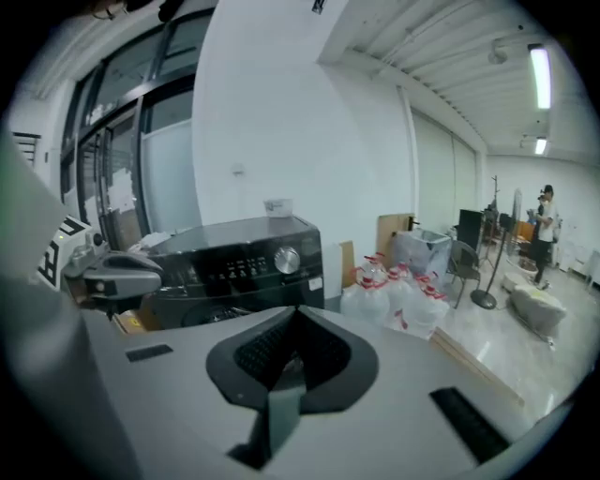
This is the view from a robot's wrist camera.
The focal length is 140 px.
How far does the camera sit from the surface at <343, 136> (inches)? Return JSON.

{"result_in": 46.3}

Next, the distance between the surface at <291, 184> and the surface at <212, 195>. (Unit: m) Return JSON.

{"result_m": 0.691}

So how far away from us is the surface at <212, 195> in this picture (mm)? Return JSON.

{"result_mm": 1072}

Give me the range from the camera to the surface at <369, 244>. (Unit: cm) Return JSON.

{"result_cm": 153.6}

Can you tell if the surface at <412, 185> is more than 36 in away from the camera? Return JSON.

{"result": true}

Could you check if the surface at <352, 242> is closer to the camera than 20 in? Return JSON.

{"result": false}

